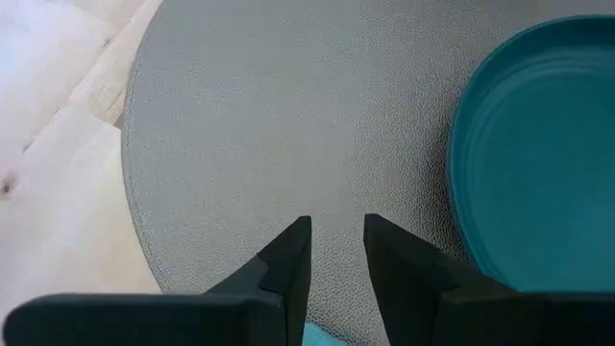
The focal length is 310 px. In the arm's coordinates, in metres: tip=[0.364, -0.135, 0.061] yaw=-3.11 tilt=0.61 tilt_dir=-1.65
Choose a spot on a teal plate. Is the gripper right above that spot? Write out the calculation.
Teal plate: pixel (532, 147)
Going straight down, the gripper lands at: (318, 241)
Offset right in the picture ≈ 0.127 m
Offset up in the picture ≈ 0.055 m
Picture right, in the arm's axes = (cos(yaw), sin(yaw)) = (cos(-3.11), sin(-3.11)) = (-1.000, -0.032)
Picture up, in the arm's axes = (-sin(yaw), cos(yaw)) = (0.032, -1.000)
Move = offset right · picture right + offset up · picture up = 0.127 · (-1.000, -0.032) + 0.055 · (0.032, -1.000) = (-0.125, -0.059) m
Goal = tip + move = (0.364, -0.135) + (-0.125, -0.059) = (0.239, -0.194) m
Length of the move = √((-0.125)² + (-0.059)²) = 0.138 m
Lined up (within 0.02 m)? 0.138 ≥ 0.02, so no
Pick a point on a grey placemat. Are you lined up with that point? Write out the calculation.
Grey placemat: pixel (293, 94)
Going straight down, the gripper lands at: (318, 241)
Offset right in the picture ≈ -0.016 m
Offset up in the picture ≈ 0.092 m
Picture right, in the arm's axes = (cos(yaw), sin(yaw)) = (cos(-3.11), sin(-3.11)) = (-1.000, -0.032)
Picture up, in the arm's axes = (-sin(yaw), cos(yaw)) = (0.032, -1.000)
Move = offset right · picture right + offset up · picture up = -0.016 · (-1.000, -0.032) + 0.092 · (0.032, -1.000) = (0.019, -0.091) m
Goal = tip + move = (0.364, -0.135) + (0.019, -0.091) = (0.383, -0.226) m
Length of the move = √(0.019² + (-0.091)²) = 0.093 m
Lined up (within 0.02 m)? 0.093 ≥ 0.02, so no
